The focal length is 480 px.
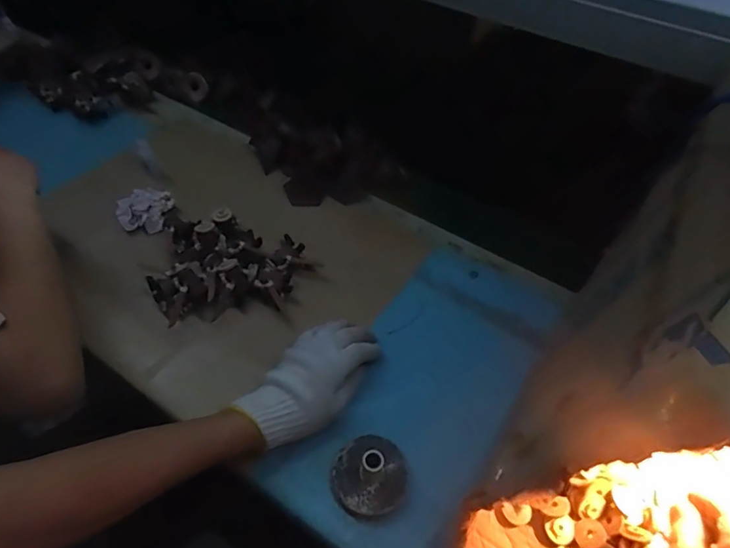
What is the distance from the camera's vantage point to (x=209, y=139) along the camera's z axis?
2.676ft

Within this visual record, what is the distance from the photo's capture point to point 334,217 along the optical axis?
2.419ft

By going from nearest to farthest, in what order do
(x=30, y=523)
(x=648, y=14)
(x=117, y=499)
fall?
(x=30, y=523) < (x=117, y=499) < (x=648, y=14)

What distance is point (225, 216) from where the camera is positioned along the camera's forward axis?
0.653 meters

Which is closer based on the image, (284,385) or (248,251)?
(284,385)

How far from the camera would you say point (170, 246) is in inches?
26.71

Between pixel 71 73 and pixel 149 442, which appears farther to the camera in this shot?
pixel 71 73

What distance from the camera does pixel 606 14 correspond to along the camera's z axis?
462 millimetres

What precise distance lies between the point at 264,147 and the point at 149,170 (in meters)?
0.184

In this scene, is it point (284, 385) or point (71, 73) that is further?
point (71, 73)

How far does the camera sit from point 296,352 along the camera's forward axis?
21.23 inches

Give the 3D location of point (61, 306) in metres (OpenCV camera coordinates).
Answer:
(-0.301, 0.032, 0.477)

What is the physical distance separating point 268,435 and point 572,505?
0.304m

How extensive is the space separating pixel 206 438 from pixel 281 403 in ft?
0.269

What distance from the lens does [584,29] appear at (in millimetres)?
484

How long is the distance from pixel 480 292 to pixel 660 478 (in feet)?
0.959

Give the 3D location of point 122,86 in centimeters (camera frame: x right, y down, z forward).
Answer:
(-42.5, -32.8, 84.6)

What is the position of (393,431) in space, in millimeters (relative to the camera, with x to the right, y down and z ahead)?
(32, 177, 538)

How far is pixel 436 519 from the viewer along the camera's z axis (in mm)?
483

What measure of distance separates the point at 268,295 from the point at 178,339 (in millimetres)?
122

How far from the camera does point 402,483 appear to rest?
483mm

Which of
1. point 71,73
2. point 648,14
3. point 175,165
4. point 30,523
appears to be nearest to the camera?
point 30,523

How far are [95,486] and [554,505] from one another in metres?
0.401
